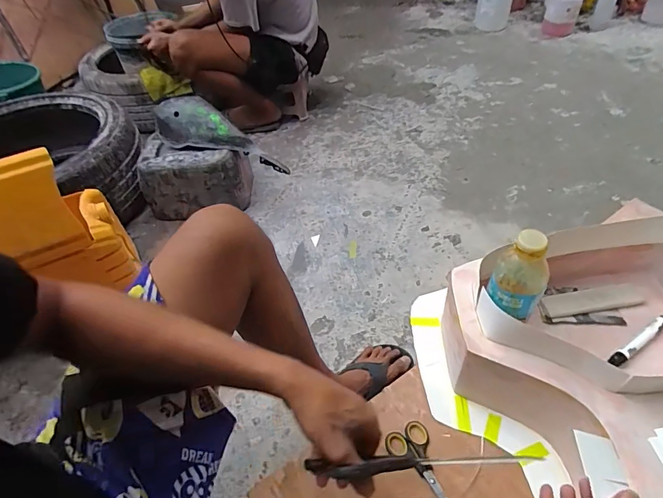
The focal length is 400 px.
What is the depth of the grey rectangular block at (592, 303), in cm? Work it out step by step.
Opposite edges: (540, 308), (642, 292)
Real size ≈ 16.2 cm
Size in pixels = √((642 - 540)² + (308 - 292)²) = 103 px
Distance from the camera = focal length × real size / size in pixels = 400 × 16.2 / 103 = 62.9 cm
